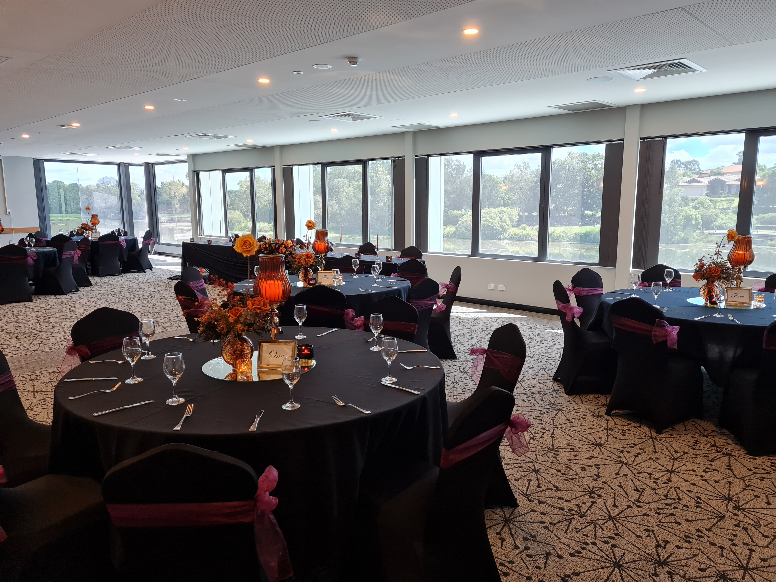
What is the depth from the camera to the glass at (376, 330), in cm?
327.4
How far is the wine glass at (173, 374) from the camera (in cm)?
241.6
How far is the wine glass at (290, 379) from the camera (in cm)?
234.3
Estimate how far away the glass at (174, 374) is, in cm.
241.6
